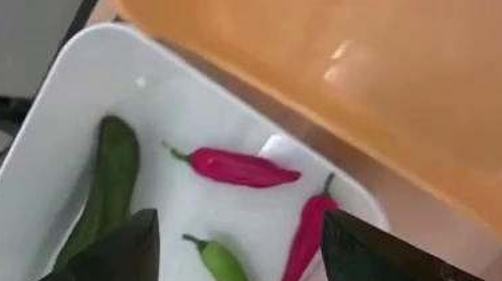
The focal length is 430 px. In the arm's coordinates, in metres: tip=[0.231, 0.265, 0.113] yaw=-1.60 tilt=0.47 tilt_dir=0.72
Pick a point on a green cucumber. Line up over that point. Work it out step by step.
Green cucumber: pixel (106, 213)
Where the gripper would land: (296, 192)
Gap right in the picture ≈ -0.090 m
Gap up in the picture ≈ -0.010 m
Picture right, in the arm's axes = (cos(yaw), sin(yaw)) = (cos(-1.60), sin(-1.60)) = (-0.029, -1.000)
Picture up, in the arm's axes = (-sin(yaw), cos(yaw)) = (1.000, -0.029)
Move = gap right × picture right + gap up × picture up = -0.090 × (-0.029, -1.000) + (-0.010) × (1.000, -0.029) = (-0.007, 0.090) m
Target = tip + move = (0.231, 0.265) + (-0.007, 0.090) = (0.224, 0.355) m
Distance to move = √((-0.007)² + 0.090²) = 0.090 m
Lined up before the move (within 0.02 m)? 0.090 ≥ 0.02, so no
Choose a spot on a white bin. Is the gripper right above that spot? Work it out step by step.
White bin: pixel (118, 76)
Where the gripper would land: (296, 192)
Gap right in the picture ≈ -0.075 m
Gap up in the picture ≈ 0.056 m
Picture right, in the arm's axes = (cos(yaw), sin(yaw)) = (cos(-1.60), sin(-1.60)) = (-0.029, -1.000)
Picture up, in the arm's axes = (-sin(yaw), cos(yaw)) = (1.000, -0.029)
Move = gap right × picture right + gap up × picture up = -0.075 × (-0.029, -1.000) + 0.056 × (1.000, -0.029) = (0.058, 0.073) m
Target = tip + move = (0.231, 0.265) + (0.058, 0.073) = (0.289, 0.338) m
Distance to move = √(0.058² + 0.073²) = 0.093 m
Lined up (within 0.02 m)? 0.093 ≥ 0.02, so no
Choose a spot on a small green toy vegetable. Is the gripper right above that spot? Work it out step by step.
Small green toy vegetable: pixel (220, 263)
Where the gripper would land: (296, 192)
Gap right in the picture ≈ -0.036 m
Gap up in the picture ≈ -0.036 m
Picture right, in the arm's axes = (cos(yaw), sin(yaw)) = (cos(-1.60), sin(-1.60)) = (-0.029, -1.000)
Picture up, in the arm's axes = (-sin(yaw), cos(yaw)) = (1.000, -0.029)
Move = gap right × picture right + gap up × picture up = -0.036 × (-0.029, -1.000) + (-0.036) × (1.000, -0.029) = (-0.035, 0.037) m
Target = tip + move = (0.231, 0.265) + (-0.035, 0.037) = (0.196, 0.302) m
Distance to move = √((-0.035)² + 0.037²) = 0.051 m
Lined up (within 0.02 m)? 0.051 ≥ 0.02, so no
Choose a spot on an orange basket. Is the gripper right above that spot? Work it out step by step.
Orange basket: pixel (423, 24)
Where the gripper would land: (296, 192)
Gap right in the picture ≈ 0.058 m
Gap up in the picture ≈ 0.078 m
Picture right, in the arm's axes = (cos(yaw), sin(yaw)) = (cos(-1.60), sin(-1.60)) = (-0.029, -1.000)
Picture up, in the arm's axes = (-sin(yaw), cos(yaw)) = (1.000, -0.029)
Move = gap right × picture right + gap up × picture up = 0.058 × (-0.029, -1.000) + 0.078 × (1.000, -0.029) = (0.076, -0.060) m
Target = tip + move = (0.231, 0.265) + (0.076, -0.060) = (0.307, 0.205) m
Distance to move = √(0.076² + (-0.060)²) = 0.097 m
Lined up (within 0.02 m)? 0.097 ≥ 0.02, so no
